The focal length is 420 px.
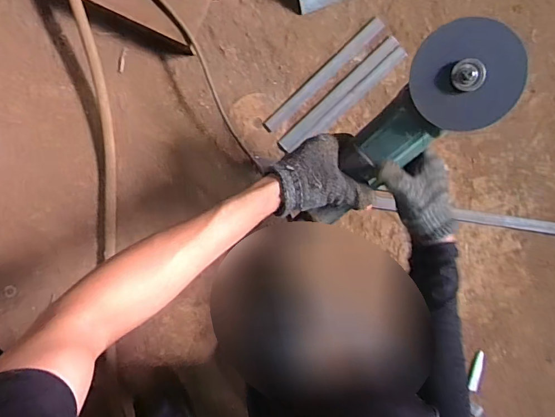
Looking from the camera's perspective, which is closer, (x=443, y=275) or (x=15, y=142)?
(x=443, y=275)

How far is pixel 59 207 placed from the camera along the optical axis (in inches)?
26.39

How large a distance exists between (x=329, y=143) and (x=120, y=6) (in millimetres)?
387

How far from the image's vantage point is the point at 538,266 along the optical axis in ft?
2.382

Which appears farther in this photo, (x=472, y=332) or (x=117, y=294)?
(x=472, y=332)

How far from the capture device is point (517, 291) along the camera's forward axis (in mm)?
730

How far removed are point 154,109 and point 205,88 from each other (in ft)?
0.290

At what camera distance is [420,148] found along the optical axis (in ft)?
1.514

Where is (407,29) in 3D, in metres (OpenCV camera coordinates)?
(0.208, -0.286, 0.665)

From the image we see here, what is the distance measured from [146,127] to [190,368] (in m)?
0.399

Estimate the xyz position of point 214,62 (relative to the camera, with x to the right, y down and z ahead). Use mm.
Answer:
(-100, -232, 658)

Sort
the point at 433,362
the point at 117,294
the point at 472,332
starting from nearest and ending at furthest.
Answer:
the point at 117,294 < the point at 433,362 < the point at 472,332

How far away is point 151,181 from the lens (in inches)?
26.23

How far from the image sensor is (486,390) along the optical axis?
72.7 centimetres

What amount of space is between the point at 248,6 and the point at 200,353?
566mm

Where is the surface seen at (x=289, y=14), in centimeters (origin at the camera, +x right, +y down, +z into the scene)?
(1.9, -30.9, 66.1)

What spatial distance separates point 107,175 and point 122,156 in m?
0.038

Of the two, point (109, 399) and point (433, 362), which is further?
point (109, 399)

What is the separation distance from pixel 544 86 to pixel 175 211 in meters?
0.647

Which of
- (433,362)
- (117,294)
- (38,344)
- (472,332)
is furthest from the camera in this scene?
(472,332)

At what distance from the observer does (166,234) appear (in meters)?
0.415

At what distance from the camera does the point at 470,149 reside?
0.693 metres

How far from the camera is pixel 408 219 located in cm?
47.5
